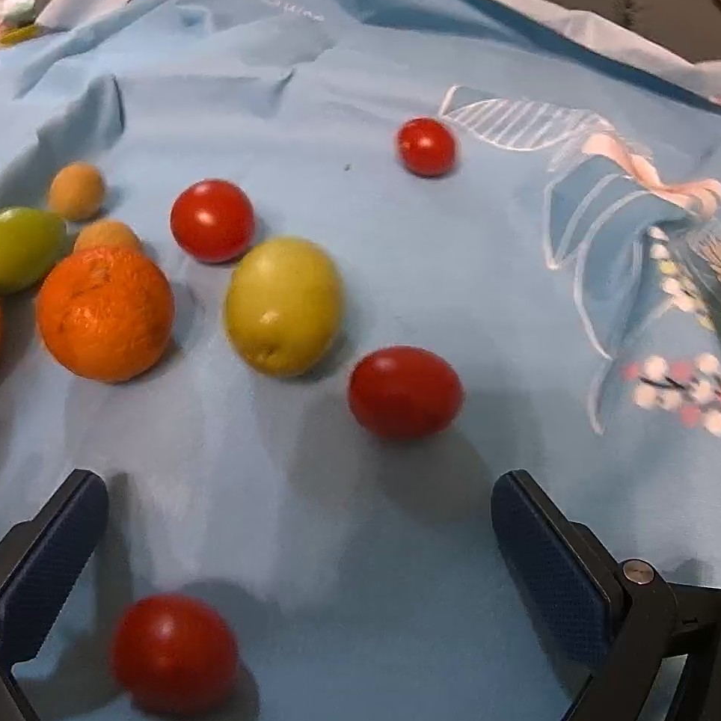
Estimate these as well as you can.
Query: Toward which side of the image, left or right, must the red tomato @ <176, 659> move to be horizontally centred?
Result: right
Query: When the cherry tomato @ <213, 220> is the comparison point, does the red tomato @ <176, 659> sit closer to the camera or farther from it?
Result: closer
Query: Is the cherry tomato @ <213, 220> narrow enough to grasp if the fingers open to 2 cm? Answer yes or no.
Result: no
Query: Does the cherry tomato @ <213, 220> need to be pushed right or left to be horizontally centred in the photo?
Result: right
